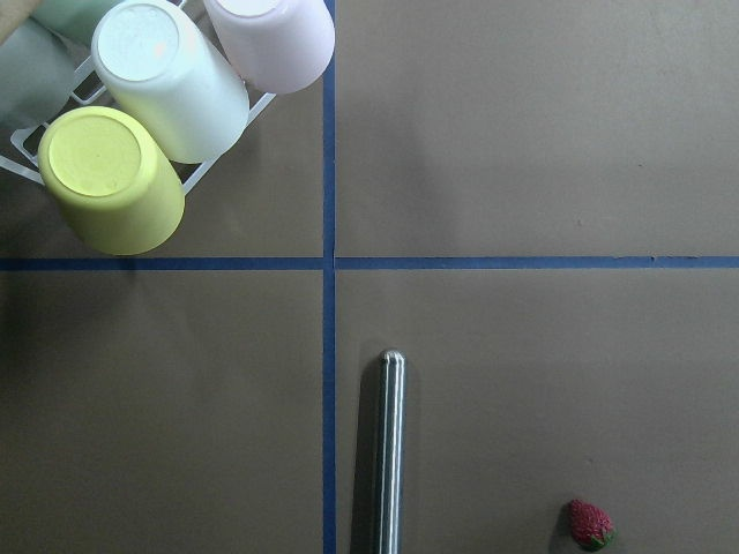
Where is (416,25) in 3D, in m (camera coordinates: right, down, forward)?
(0.039, -0.212, 0.448)

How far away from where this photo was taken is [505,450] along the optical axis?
1.380ft

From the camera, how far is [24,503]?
0.405 meters

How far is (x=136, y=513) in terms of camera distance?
408 mm

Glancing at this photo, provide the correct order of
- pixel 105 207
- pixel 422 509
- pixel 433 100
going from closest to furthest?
pixel 105 207 → pixel 422 509 → pixel 433 100

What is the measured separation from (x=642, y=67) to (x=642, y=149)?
7.1 cm

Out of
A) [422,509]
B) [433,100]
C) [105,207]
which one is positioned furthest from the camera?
[433,100]

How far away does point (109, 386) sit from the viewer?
0.415 m

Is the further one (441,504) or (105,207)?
(441,504)

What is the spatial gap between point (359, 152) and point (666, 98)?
0.862 feet

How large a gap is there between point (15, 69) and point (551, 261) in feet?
1.292

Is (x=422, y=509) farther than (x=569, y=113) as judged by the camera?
No

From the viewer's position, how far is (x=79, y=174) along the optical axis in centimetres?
26.9

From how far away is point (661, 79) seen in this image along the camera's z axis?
45.1 cm

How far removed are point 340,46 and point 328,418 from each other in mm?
302

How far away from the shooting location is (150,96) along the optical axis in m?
0.284

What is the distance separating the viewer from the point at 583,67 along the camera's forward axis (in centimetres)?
45.0

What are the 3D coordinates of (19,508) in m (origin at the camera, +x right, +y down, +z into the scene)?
(-0.266, 0.173, 0.405)

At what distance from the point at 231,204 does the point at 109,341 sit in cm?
14.2

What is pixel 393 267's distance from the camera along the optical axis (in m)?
0.431

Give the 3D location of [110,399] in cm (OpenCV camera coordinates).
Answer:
(-20.0, 9.3, 41.4)

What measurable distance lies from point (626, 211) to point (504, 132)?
0.120m

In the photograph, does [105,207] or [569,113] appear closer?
[105,207]
